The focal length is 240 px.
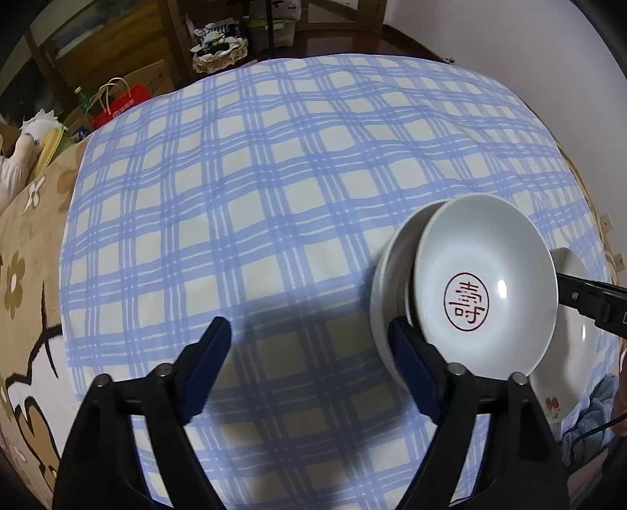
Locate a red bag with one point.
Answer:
(120,106)

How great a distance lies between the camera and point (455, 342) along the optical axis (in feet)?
0.426

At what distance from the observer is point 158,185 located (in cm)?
20.2

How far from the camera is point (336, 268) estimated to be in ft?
0.571

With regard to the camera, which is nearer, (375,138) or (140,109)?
(375,138)

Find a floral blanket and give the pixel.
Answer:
[23, 275]

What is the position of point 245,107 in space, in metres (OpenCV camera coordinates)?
(-0.075, -0.171, 0.235)

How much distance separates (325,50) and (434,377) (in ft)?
5.544

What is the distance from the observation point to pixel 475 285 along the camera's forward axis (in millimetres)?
141

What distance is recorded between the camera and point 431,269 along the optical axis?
5.49 inches

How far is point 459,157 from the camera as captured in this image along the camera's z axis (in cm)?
21.2

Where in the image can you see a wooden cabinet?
(118, 42)

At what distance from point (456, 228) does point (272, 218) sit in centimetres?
13.5

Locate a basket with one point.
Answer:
(219,54)

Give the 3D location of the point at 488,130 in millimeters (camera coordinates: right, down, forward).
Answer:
(256, -179, 242)

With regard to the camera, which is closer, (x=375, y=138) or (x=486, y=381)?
(x=486, y=381)

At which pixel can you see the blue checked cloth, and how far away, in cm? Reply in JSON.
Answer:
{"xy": [275, 197], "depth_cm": 19.4}

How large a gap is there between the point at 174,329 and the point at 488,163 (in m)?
0.354

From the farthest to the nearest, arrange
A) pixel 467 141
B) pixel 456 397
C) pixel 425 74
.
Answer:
pixel 425 74
pixel 467 141
pixel 456 397

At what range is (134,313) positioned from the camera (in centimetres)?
16.1

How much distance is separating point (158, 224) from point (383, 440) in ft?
0.852

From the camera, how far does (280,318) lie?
0.535 ft
